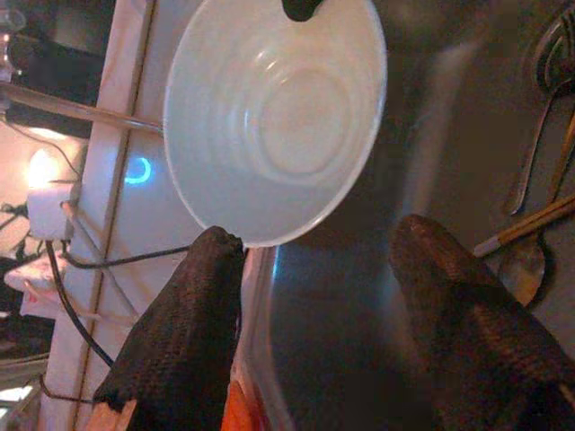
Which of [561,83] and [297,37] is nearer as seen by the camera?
[297,37]

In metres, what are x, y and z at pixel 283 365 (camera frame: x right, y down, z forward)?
(-0.006, 0.150, 0.372)

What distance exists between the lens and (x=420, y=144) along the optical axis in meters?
0.453

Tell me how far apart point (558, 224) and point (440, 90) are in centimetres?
20.9

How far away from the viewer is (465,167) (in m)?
0.396

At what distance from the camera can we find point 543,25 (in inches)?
13.61

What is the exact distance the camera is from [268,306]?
427mm

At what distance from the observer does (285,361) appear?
377 mm

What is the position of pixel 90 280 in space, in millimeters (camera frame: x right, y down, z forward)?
(-256, 79, 466)

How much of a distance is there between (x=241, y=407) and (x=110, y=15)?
0.502m

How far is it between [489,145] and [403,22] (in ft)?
0.566

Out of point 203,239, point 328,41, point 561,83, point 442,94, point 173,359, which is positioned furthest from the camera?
point 442,94

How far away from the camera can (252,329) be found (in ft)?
1.494

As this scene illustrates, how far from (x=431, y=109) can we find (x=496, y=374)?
17.22 inches

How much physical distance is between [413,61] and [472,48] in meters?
0.064

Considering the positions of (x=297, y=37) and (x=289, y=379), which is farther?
(x=289, y=379)

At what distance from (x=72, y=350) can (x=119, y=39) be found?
1.319 feet

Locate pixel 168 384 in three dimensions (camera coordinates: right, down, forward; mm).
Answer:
(-19, 26, 57)

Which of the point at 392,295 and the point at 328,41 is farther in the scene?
the point at 392,295

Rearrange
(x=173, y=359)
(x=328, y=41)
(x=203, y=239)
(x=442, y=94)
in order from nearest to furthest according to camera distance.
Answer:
1. (x=173, y=359)
2. (x=203, y=239)
3. (x=328, y=41)
4. (x=442, y=94)

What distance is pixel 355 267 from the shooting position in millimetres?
444

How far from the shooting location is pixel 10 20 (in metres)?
0.235

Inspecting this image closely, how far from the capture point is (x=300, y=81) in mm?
251
